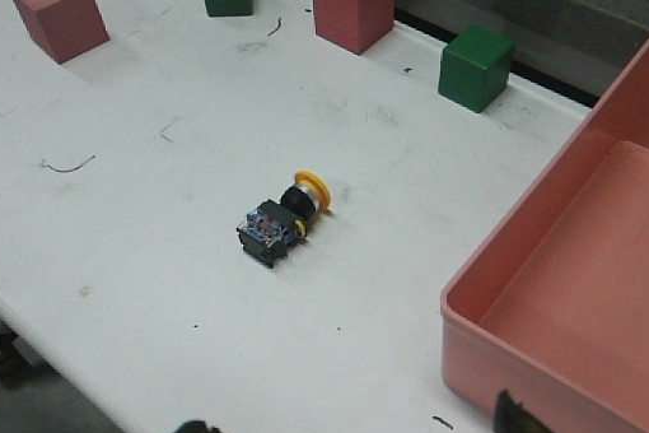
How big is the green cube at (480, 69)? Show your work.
True size ~ 6.7 cm
Edge pixels: (441, 55), (507, 80)
Apparent size = sqrt((507 - 441)**2 + (80 - 55)**2) = 71 px
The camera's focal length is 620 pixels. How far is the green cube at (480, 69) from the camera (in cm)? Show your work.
Depth = focal length * true size / apparent size = 620 * 6.7 / 71 = 58.5 cm
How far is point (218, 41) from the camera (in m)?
0.656
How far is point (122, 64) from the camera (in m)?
0.637
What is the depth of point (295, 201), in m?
0.496
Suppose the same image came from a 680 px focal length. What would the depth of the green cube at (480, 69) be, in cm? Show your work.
Depth = focal length * true size / apparent size = 680 * 6.7 / 71 = 64.2 cm
